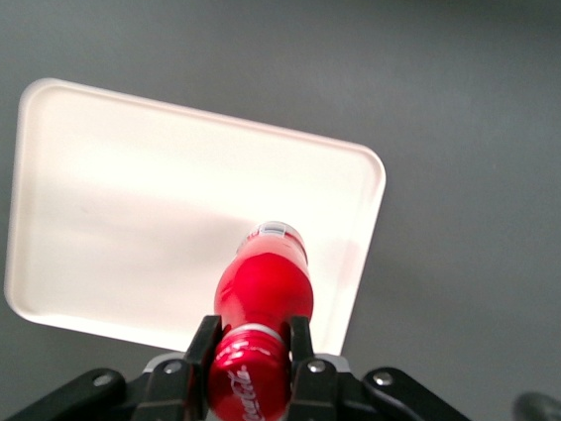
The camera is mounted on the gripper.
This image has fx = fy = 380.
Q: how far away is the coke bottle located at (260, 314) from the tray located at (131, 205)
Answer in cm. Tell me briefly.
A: About 30.3 centimeters, straight-line.
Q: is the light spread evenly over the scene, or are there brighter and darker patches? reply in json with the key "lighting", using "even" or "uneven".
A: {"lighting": "uneven"}
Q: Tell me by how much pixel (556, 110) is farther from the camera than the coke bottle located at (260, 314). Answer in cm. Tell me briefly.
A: Depth difference is 25.5 centimeters.
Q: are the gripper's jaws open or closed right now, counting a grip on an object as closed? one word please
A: closed
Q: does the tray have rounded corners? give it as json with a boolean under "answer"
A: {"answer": true}
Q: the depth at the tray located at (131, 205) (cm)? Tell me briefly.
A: 40.4 centimeters.
